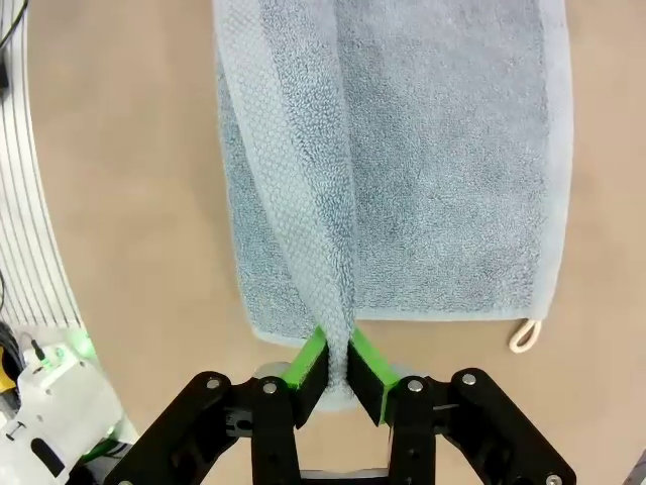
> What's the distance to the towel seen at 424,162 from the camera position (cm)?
20 cm
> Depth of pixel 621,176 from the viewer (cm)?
19 cm
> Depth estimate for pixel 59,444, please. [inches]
13 in
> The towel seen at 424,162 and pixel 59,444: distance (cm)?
53 cm
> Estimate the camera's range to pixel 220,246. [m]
0.23 m
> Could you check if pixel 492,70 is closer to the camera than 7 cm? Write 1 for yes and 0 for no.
0
